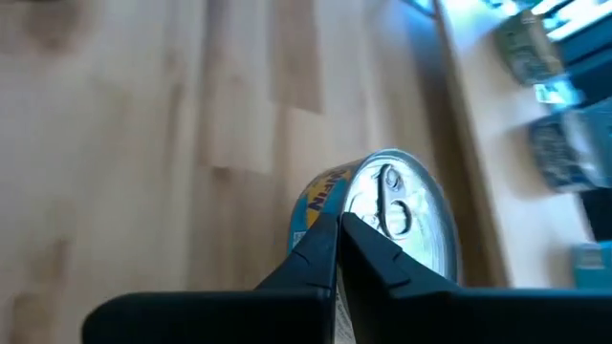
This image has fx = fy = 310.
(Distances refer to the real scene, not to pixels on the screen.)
Prompt: How far off is pixel (232, 279) from pixel (426, 122)?
Response: 9.1 inches

Prompt: Tell me the distance from the viewpoint to pixel (516, 39).
Response: Depth: 12.8 inches.

Prompt: Tell me: pixel (232, 279) or pixel (295, 256), which is nearer the camera?
Response: The closer one is pixel (295, 256).

